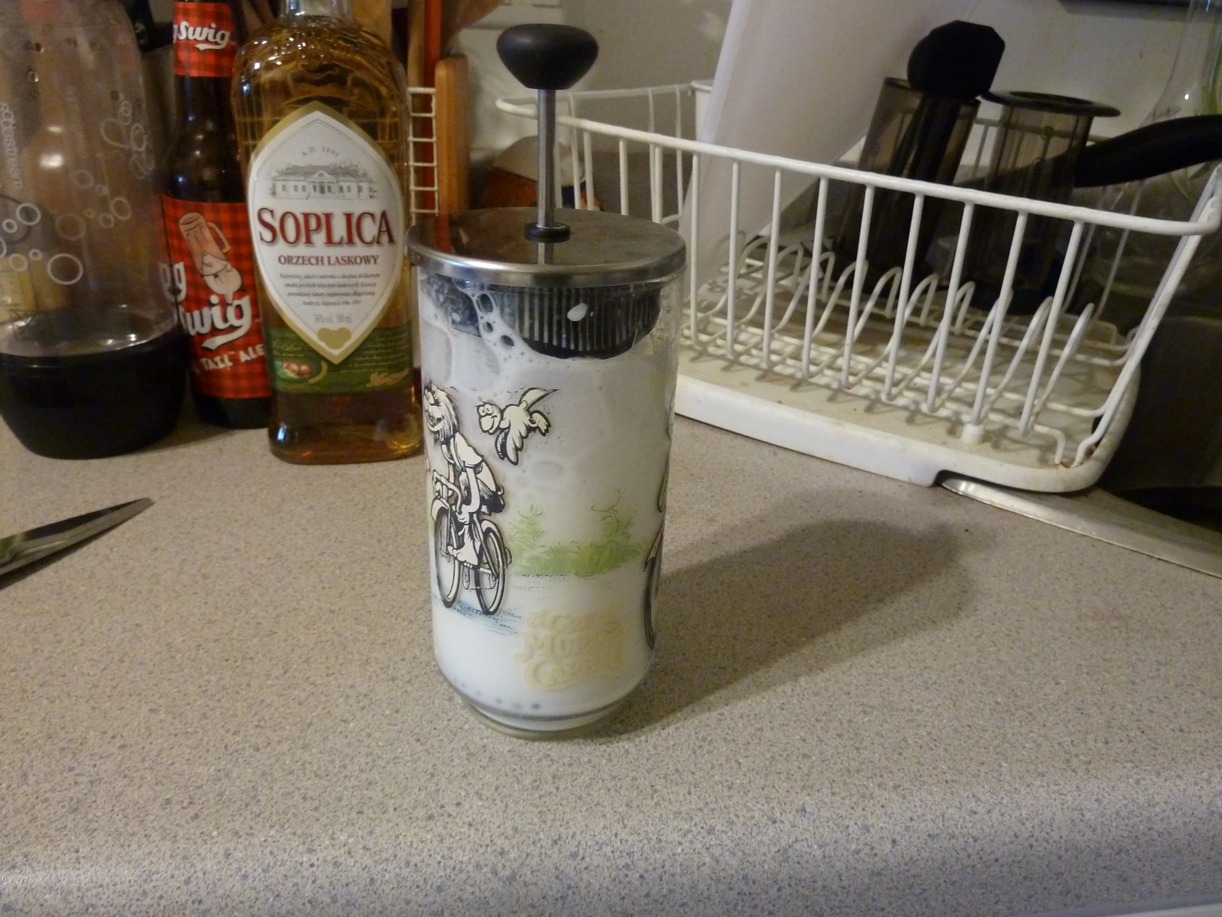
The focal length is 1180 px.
measured depth of the stainless steel lid near (549, 261) (centimeters) = 32.1
sensor-to-soplica bottle label near (325, 229) distance (centimeters) = 52.8
d(the soplica bottle label near (325, 229), the stainless steel lid near (549, 261)) (centimeters) = 24.0
Distance (the spot at pixel (537, 606), the metal plunger rod near (547, 76)) (centimeters) = 15.7
measured distance the spot at pixel (525, 412) to the spot at pixel (322, 556) (centimeters) = 19.7
camera range to the metal plunger rod near (547, 76) (centimeters) = 32.8
range to the spot at pixel (525, 412) (centimeters) = 33.9
